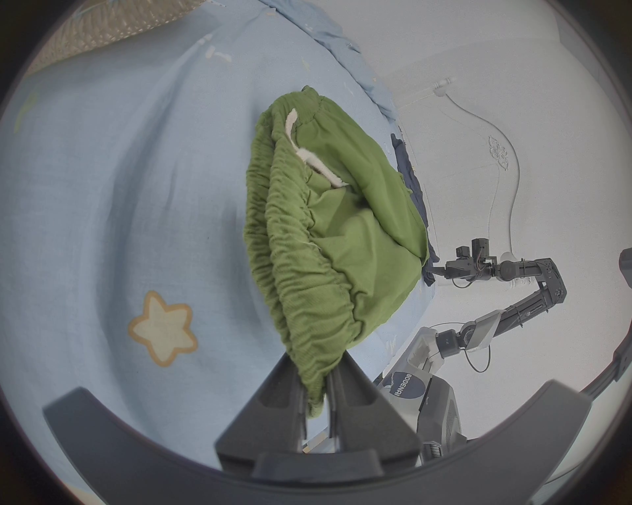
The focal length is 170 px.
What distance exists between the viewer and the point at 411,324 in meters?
0.373

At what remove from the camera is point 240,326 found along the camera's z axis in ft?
0.317

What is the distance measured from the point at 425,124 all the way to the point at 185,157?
1383mm

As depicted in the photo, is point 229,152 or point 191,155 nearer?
point 191,155

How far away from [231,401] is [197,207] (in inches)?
4.86

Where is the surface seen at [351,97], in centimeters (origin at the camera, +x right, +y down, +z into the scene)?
(9.5, -41.9, 35.6)

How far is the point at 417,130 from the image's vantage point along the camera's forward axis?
0.896m

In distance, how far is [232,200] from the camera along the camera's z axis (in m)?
0.107

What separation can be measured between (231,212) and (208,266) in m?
0.038

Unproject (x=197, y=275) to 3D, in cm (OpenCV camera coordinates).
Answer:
(-6.7, 1.3, 8.4)

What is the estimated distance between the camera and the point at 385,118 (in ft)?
2.234

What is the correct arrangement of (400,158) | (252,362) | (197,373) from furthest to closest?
(400,158)
(252,362)
(197,373)

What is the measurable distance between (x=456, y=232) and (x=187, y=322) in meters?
1.088

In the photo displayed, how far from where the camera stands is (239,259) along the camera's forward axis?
10.5 centimetres

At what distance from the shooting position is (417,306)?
0.448m

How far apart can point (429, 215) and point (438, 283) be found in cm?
39.4

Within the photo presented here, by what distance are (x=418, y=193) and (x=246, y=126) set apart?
0.933m

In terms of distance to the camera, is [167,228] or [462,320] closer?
[167,228]

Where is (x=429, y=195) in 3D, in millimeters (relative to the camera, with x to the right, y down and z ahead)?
(672, -341, 869)

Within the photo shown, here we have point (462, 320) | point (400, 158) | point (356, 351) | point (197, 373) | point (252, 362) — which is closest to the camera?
point (197, 373)

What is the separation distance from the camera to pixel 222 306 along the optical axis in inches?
3.60

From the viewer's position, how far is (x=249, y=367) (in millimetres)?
94

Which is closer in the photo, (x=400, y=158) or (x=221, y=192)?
(x=221, y=192)
